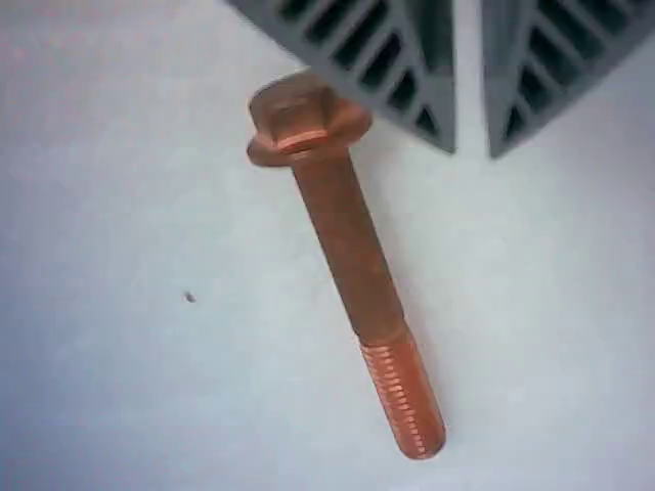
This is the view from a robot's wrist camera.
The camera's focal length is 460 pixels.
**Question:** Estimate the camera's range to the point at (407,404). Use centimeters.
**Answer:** 15.1 centimeters.

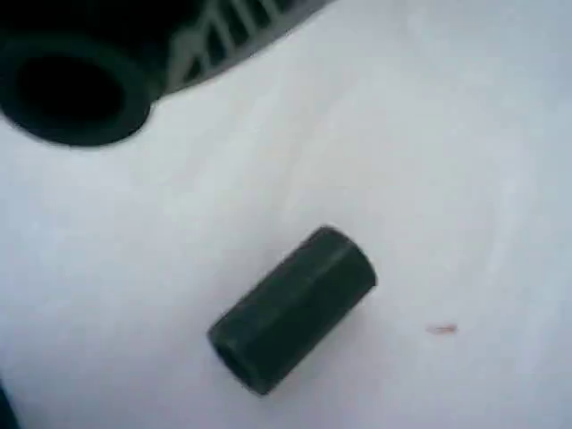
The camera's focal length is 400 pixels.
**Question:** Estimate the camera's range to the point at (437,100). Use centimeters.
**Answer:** 20.8 centimeters.

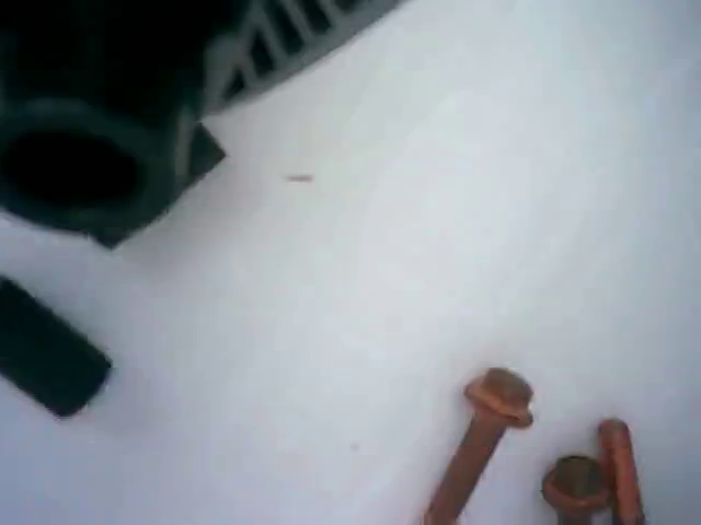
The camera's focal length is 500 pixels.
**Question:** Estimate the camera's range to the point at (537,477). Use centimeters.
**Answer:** 22.5 centimeters.

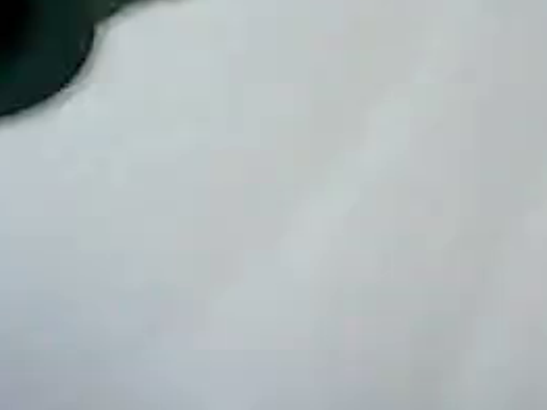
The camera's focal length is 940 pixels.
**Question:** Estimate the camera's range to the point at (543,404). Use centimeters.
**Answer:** 19.2 centimeters.

